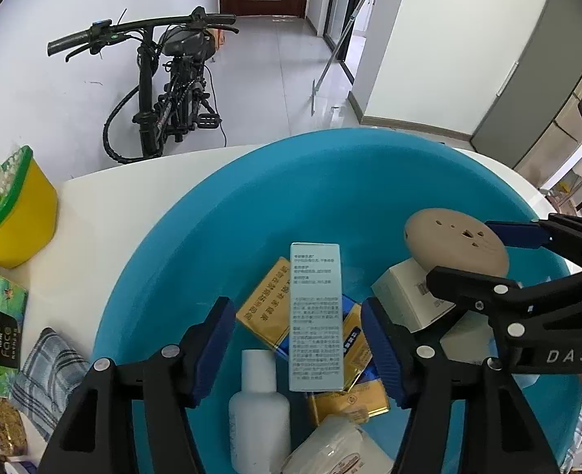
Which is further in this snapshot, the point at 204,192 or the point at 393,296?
the point at 393,296

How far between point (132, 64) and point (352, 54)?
1.96 metres

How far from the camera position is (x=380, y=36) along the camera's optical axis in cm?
97.6

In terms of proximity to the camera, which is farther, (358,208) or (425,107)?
(425,107)

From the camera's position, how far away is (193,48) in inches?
28.79

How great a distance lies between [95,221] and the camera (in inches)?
8.40

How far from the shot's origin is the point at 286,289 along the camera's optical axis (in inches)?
6.28

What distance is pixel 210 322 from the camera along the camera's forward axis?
0.09 m

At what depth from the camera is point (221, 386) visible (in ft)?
0.47

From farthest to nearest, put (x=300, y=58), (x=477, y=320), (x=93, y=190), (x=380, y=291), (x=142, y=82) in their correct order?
(x=300, y=58), (x=142, y=82), (x=93, y=190), (x=380, y=291), (x=477, y=320)

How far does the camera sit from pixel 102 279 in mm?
187

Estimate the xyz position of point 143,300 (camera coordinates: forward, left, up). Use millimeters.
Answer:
(96, 66, -28)

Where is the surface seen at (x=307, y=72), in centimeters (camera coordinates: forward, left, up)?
(174.7, -12.9, 134.1)

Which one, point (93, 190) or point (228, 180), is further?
point (93, 190)

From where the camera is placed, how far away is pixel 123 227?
8.39 inches

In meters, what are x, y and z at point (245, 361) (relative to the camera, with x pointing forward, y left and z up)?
(0.145, 0.029, -0.079)

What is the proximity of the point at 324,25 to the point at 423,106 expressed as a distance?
1842 mm

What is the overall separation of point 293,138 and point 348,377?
0.15 metres

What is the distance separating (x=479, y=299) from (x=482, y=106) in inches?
75.76

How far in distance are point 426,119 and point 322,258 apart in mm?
1756

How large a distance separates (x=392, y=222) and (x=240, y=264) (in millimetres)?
121

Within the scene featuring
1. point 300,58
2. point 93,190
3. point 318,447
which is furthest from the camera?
point 300,58

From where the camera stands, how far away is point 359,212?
18.1cm
